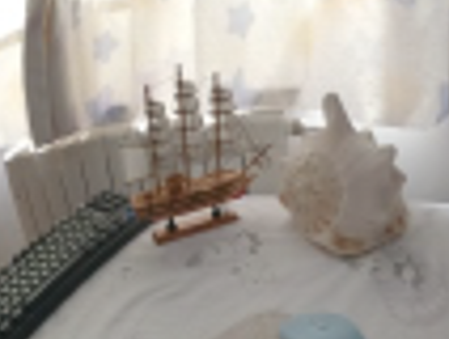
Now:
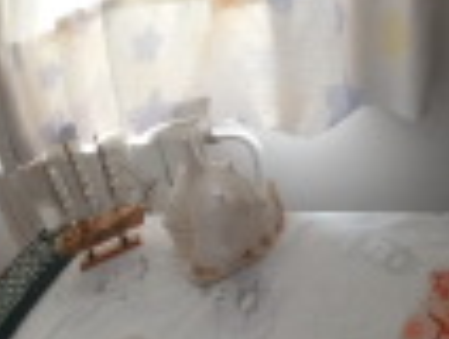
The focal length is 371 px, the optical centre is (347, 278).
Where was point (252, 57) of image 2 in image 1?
[363, 45]
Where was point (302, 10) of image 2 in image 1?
[426, 5]
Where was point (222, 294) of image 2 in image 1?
[377, 265]
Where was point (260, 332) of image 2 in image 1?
[438, 301]
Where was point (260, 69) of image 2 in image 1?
[370, 59]
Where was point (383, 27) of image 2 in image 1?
out of view
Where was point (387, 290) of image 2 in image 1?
out of view
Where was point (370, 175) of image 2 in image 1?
out of view
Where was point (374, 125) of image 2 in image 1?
out of view
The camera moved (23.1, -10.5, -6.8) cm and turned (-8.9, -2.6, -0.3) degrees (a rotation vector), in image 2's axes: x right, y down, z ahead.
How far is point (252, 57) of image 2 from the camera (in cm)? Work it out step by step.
Match in image 1: (363, 45)
Lens distortion: too large to triangulate
Depth ≈ 57.5 cm
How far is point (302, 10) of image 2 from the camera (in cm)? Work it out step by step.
Match in image 1: (426, 5)
Lens distortion: too large to triangulate
Depth ≈ 48.2 cm
